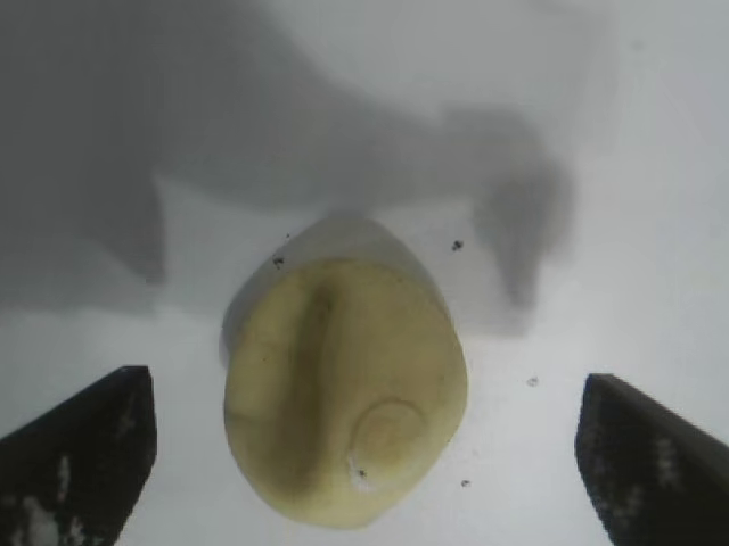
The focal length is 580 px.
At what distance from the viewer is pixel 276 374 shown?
12.8 centimetres

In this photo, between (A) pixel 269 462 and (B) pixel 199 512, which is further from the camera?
(B) pixel 199 512

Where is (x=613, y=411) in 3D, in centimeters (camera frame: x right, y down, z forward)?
(4.5, 2.8, 10.7)

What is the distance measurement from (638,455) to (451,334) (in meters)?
0.049

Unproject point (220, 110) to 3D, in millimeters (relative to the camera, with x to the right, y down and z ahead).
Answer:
(-35, -36, 141)

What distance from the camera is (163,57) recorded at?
140 mm

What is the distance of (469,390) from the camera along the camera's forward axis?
0.500ft

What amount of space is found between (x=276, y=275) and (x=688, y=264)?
102 millimetres

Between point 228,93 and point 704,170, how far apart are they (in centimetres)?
11.5

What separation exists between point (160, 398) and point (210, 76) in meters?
0.083

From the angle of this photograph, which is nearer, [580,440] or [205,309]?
[580,440]

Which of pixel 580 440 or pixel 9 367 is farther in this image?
pixel 9 367

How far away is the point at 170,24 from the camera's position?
13.9cm

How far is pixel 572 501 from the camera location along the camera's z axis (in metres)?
0.157

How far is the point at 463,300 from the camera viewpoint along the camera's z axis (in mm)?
148

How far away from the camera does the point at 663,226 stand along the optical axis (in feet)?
0.471

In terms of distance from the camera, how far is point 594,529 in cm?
15.8

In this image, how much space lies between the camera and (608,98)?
13.9 cm

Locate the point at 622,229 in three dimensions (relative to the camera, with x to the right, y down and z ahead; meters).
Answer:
(0.062, -0.008, 0.144)

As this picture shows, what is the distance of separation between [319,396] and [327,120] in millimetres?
65

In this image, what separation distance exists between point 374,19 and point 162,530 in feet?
0.475
